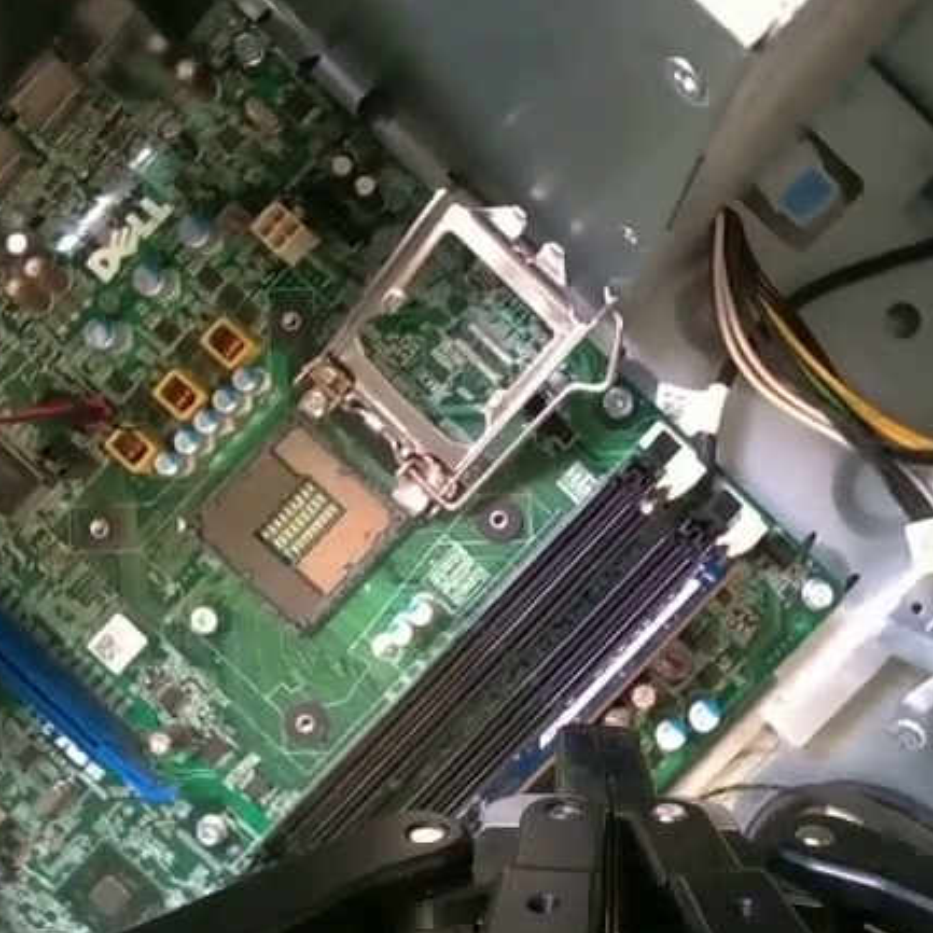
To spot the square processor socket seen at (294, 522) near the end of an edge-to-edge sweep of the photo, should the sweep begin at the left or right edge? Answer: right
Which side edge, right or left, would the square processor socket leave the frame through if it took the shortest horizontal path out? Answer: left
